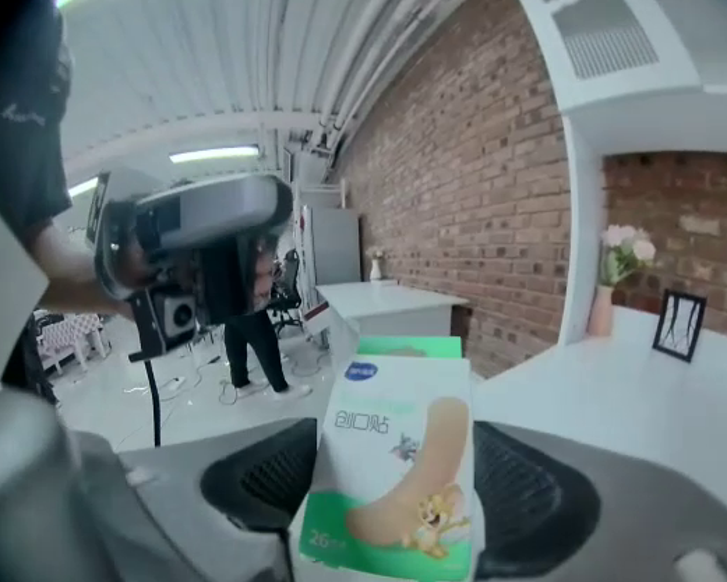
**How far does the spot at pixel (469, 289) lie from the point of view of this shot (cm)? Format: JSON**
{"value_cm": 100.4}

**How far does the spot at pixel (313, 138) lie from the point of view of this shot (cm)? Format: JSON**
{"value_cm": 267.0}

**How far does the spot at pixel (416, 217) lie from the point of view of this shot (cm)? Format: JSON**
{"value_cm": 141.3}

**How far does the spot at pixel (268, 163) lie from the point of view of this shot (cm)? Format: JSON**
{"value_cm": 383.4}

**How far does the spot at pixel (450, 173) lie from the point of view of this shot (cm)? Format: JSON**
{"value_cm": 105.7}

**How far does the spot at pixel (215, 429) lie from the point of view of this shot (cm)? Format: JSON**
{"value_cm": 107.8}

